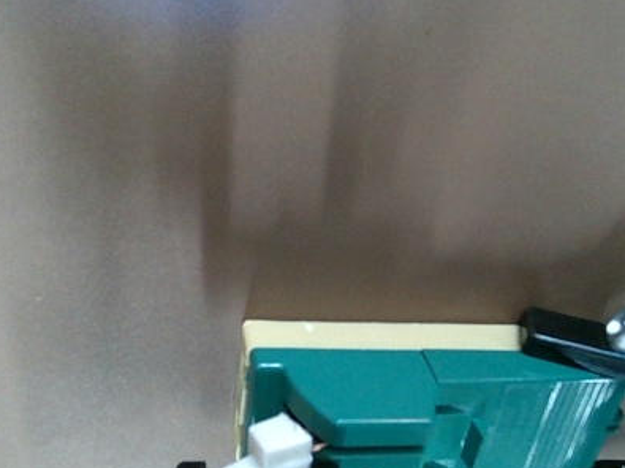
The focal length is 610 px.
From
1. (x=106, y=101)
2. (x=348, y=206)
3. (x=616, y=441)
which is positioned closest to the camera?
(x=106, y=101)

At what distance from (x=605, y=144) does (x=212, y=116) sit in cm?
11.4

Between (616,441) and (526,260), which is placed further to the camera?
(616,441)

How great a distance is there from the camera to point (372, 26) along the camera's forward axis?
6.21 inches

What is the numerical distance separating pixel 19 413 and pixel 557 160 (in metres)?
0.179

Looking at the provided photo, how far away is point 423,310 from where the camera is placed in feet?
0.636

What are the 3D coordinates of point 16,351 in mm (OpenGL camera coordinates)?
(-86, -34, -174)

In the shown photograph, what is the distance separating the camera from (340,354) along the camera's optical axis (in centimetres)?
17.2

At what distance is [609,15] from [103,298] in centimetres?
15.8

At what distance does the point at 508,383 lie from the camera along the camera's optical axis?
0.173 metres

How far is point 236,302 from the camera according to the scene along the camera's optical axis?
0.181 metres

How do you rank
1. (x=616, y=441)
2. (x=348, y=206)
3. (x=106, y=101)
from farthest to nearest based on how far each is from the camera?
1. (x=616, y=441)
2. (x=348, y=206)
3. (x=106, y=101)

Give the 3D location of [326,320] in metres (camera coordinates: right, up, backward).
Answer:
(0.004, -0.027, -0.189)

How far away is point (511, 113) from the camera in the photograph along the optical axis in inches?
6.83

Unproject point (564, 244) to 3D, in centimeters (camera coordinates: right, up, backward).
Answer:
(7.9, -0.3, -19.4)

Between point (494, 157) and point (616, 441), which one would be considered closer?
point (494, 157)

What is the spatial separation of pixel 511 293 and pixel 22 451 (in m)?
0.165

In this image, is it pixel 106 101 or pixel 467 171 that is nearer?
pixel 106 101

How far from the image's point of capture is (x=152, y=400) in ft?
0.621

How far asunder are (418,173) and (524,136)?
3.2cm

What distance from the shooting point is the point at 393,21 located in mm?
158

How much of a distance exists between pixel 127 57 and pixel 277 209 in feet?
0.180

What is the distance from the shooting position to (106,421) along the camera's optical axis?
0.189 m
